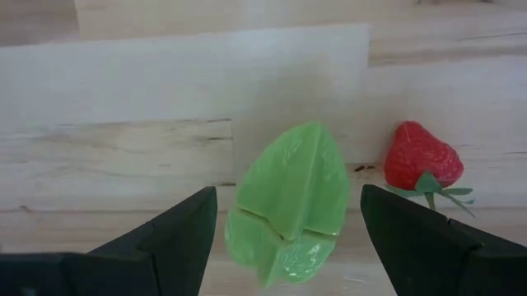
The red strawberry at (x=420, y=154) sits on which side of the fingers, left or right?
right
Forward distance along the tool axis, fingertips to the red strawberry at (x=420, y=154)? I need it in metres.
0.011 metres
